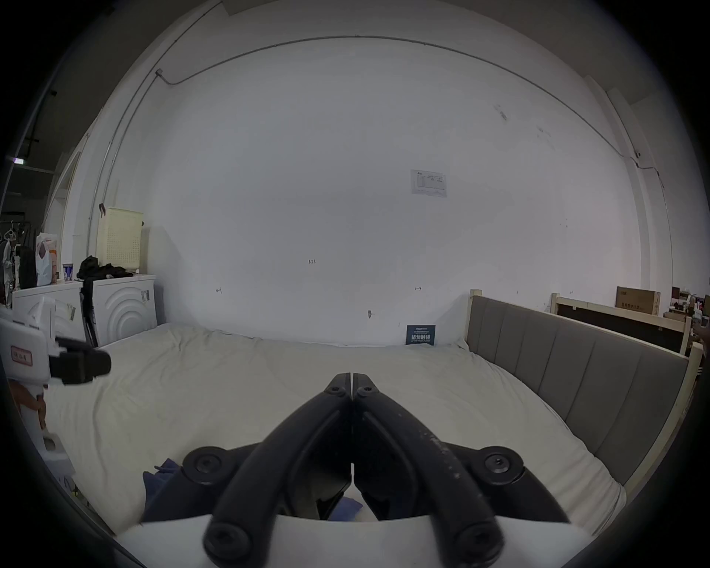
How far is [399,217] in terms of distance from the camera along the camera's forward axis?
115.3 centimetres

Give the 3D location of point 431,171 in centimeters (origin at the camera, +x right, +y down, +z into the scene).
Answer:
(47.4, -70.1, 112.5)

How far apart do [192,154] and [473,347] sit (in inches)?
93.97

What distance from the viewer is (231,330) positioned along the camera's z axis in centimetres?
121.5

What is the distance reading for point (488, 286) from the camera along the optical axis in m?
1.168

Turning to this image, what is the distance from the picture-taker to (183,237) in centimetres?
118.3

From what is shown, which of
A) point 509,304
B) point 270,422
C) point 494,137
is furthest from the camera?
point 494,137

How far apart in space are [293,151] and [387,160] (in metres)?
0.595

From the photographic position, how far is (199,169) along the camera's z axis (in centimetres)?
113.9

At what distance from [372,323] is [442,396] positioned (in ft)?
2.091

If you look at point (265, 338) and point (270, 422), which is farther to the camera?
point (265, 338)

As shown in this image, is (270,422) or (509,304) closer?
(270,422)

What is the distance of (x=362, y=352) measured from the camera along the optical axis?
1.036 meters

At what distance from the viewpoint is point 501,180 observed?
1110 mm

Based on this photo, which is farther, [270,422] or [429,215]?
[429,215]

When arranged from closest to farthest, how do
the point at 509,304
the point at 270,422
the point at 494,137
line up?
the point at 270,422, the point at 509,304, the point at 494,137

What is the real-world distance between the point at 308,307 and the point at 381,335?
1.504 ft

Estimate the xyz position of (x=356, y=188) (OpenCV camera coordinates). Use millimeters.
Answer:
(7, -564, 1144)

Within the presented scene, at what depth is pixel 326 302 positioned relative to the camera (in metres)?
1.193

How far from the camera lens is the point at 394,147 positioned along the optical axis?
1116 millimetres

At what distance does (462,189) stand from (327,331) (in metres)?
1.217

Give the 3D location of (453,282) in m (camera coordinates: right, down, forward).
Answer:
(0.590, -0.012, 1.172)

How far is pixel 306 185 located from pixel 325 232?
1.046 feet
